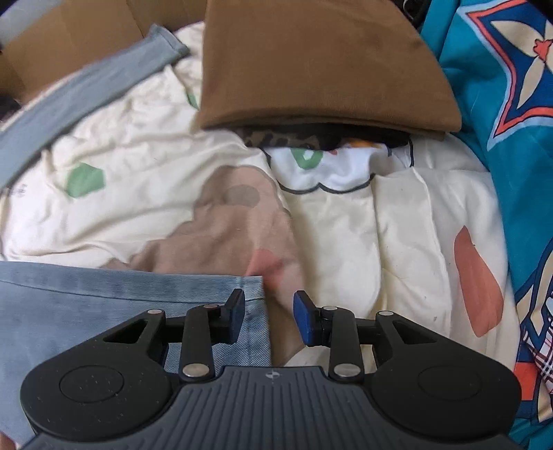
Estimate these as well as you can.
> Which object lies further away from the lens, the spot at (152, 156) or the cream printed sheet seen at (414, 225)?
the spot at (152, 156)
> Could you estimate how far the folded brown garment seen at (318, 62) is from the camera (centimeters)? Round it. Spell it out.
twenty centimetres
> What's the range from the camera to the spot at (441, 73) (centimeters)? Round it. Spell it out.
twenty centimetres
